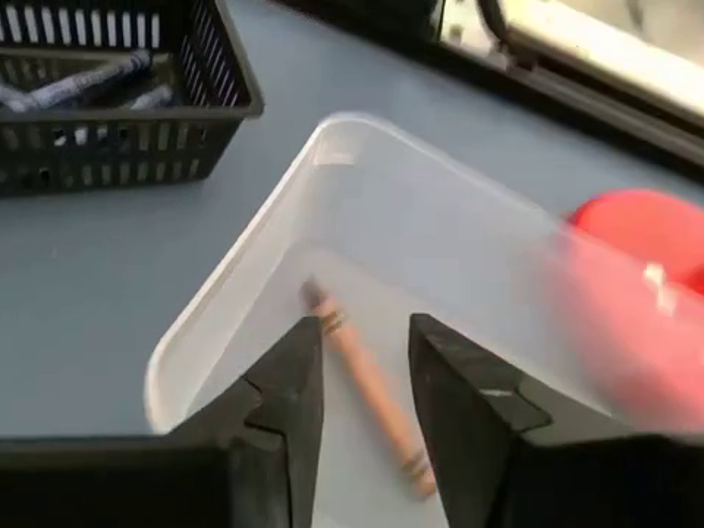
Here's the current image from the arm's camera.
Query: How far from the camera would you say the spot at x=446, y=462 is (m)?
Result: about 0.081m
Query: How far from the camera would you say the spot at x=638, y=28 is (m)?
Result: about 0.519m
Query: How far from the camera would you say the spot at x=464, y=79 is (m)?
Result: about 0.341m
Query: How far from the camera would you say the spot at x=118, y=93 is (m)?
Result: about 0.219m
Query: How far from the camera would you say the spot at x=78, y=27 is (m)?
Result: about 0.218m
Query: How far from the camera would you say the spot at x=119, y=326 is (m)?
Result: about 0.170m
